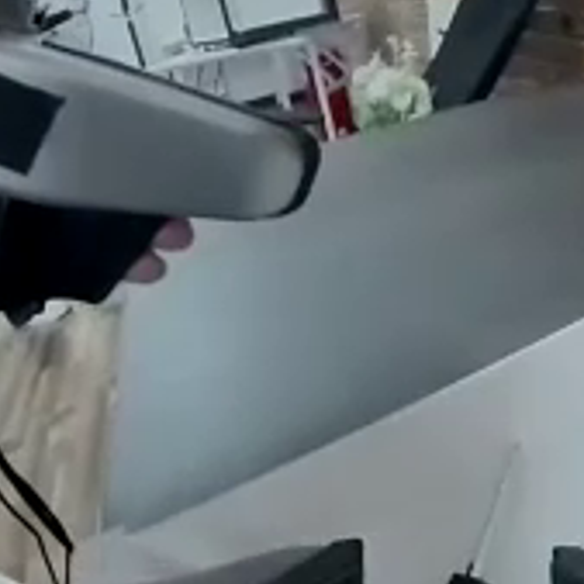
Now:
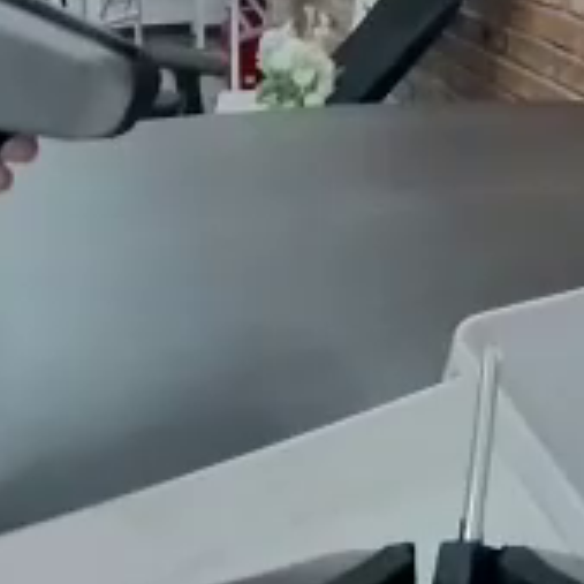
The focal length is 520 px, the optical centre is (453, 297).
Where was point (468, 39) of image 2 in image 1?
[550, 33]
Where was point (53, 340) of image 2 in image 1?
[234, 345]
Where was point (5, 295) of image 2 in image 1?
[176, 317]
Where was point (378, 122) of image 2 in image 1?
[495, 110]
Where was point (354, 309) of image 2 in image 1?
[526, 268]
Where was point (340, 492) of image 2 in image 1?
[578, 412]
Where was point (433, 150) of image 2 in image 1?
[554, 127]
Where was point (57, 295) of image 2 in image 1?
[228, 308]
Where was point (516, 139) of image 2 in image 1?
out of view
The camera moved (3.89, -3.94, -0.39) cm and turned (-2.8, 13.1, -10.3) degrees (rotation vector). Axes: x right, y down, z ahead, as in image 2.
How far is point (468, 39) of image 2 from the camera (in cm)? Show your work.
In image 1: (550, 33)
Lens distortion: too large to triangulate
Estimated depth ≈ 107.2 cm
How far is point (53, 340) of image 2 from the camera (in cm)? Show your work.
In image 1: (234, 345)
Lens distortion: too large to triangulate
Estimated depth ≈ 26.1 cm
